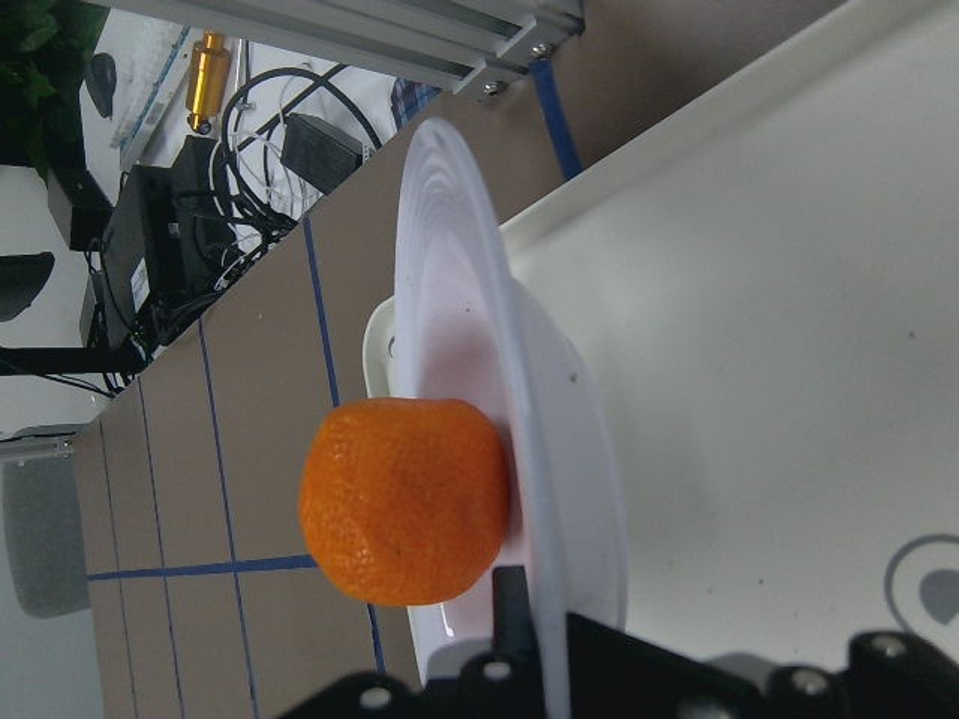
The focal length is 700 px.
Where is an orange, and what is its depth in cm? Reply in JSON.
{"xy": [405, 490], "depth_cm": 18.0}
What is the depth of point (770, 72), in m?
0.222
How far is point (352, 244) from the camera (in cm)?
43.9
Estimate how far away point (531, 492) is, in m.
0.130
